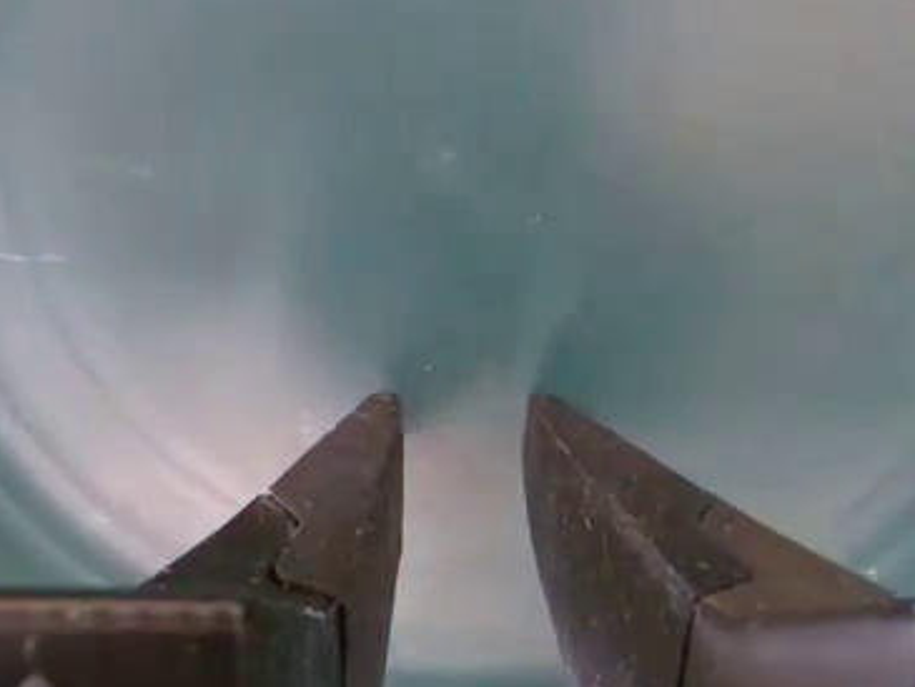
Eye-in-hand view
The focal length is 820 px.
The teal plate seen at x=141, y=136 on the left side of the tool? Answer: Yep
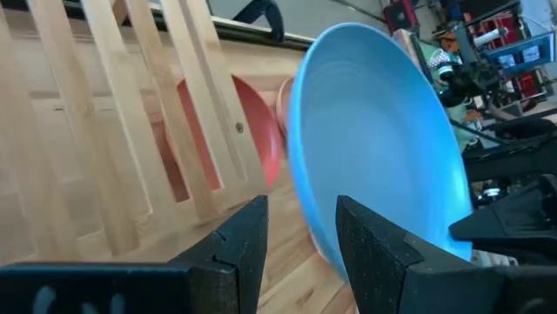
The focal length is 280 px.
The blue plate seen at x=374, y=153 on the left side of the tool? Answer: Nope
